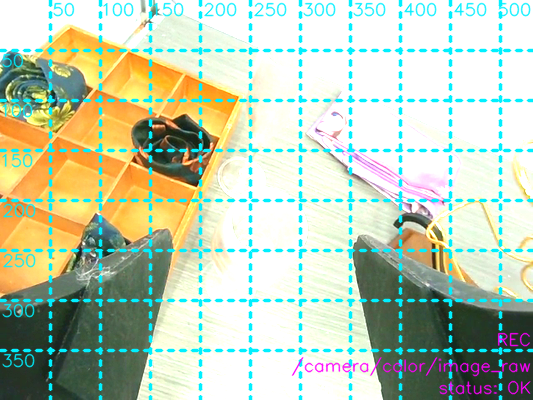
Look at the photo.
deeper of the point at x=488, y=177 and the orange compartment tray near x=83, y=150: the point at x=488, y=177
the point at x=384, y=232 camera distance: 47.8 cm
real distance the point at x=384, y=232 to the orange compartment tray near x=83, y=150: 41.0 cm
